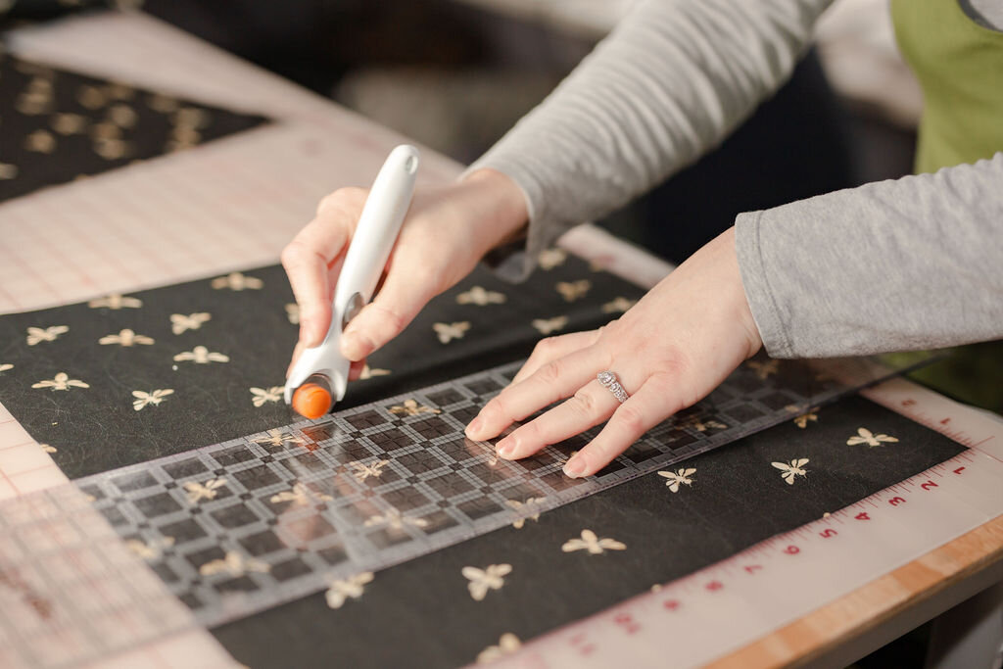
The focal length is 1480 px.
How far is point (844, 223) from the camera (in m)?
0.798
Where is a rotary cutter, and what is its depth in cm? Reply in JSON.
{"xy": [356, 285], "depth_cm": 84.3}
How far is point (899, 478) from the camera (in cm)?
82.7
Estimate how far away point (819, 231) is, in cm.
80.2
